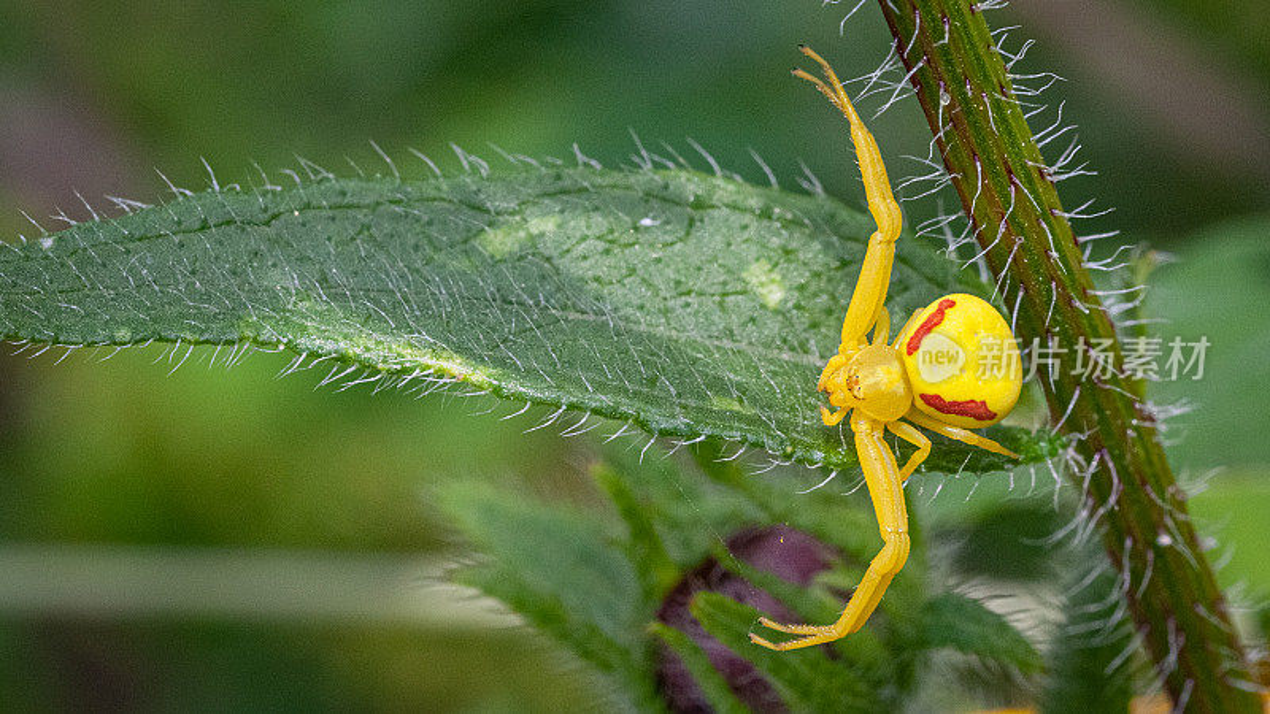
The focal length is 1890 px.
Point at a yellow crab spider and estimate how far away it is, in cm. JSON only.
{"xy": [902, 380], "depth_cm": 8.3}
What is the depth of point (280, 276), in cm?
6.9
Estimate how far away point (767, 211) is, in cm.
7.7
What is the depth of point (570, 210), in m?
0.074
